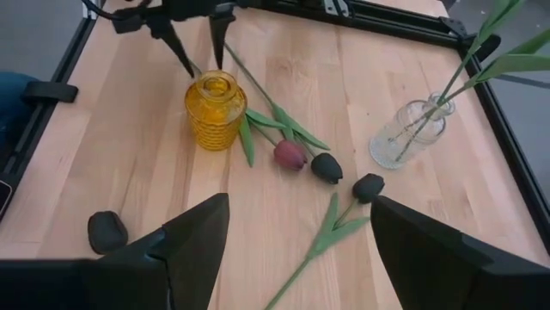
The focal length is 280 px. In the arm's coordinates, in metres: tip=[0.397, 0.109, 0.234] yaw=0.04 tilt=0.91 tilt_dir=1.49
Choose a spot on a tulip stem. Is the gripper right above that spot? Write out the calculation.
Tulip stem: at (259, 128)
Spot straight below the gripper: (253, 280)
Gap right in the image ≈ -0.002 m
Gap up in the image ≈ 0.201 m
Image right, in the arm's axes = (cos(yaw), sin(yaw)) = (cos(0.04), sin(0.04)) = (0.999, 0.040)
Image up, in the arm's axes = (-sin(yaw), cos(yaw)) = (-0.040, 0.999)
Move = gap right × image right + gap up × image up = -0.002 × (0.999, 0.040) + 0.201 × (-0.040, 0.999) = (-0.010, 0.201) m
Goal = tip + move = (0.397, 0.109) + (-0.010, 0.201) = (0.387, 0.310) m
Distance to move = √((-0.010)² + 0.201²) = 0.201 m
Lined up (within 0.02 m)? 0.201 ≥ 0.02, so no
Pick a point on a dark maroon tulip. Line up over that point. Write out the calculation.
Dark maroon tulip: at (289, 151)
Spot straight below the gripper: (253, 280)
Gap right in the image ≈ 0.037 m
Gap up in the image ≈ 0.154 m
Image right, in the arm's axes = (cos(yaw), sin(yaw)) = (cos(0.04), sin(0.04)) = (0.999, 0.040)
Image up, in the arm's axes = (-sin(yaw), cos(yaw)) = (-0.040, 0.999)
Move = gap right × image right + gap up × image up = 0.037 × (0.999, 0.040) + 0.154 × (-0.040, 0.999) = (0.031, 0.155) m
Goal = tip + move = (0.397, 0.109) + (0.031, 0.155) = (0.428, 0.264) m
Distance to move = √(0.031² + 0.155²) = 0.158 m
Lined up before moving (within 0.02 m)? 0.158 ≥ 0.02, so no
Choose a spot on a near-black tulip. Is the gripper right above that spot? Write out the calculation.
Near-black tulip: at (325, 166)
Spot straight below the gripper: (253, 280)
Gap right in the image ≈ 0.086 m
Gap up in the image ≈ 0.137 m
Image right, in the arm's axes = (cos(yaw), sin(yaw)) = (cos(0.04), sin(0.04)) = (0.999, 0.040)
Image up, in the arm's axes = (-sin(yaw), cos(yaw)) = (-0.040, 0.999)
Move = gap right × image right + gap up × image up = 0.086 × (0.999, 0.040) + 0.137 × (-0.040, 0.999) = (0.080, 0.140) m
Goal = tip + move = (0.397, 0.109) + (0.080, 0.140) = (0.477, 0.249) m
Distance to move = √(0.080² + 0.140²) = 0.161 m
Lined up (within 0.02 m)? 0.161 ≥ 0.02, so no
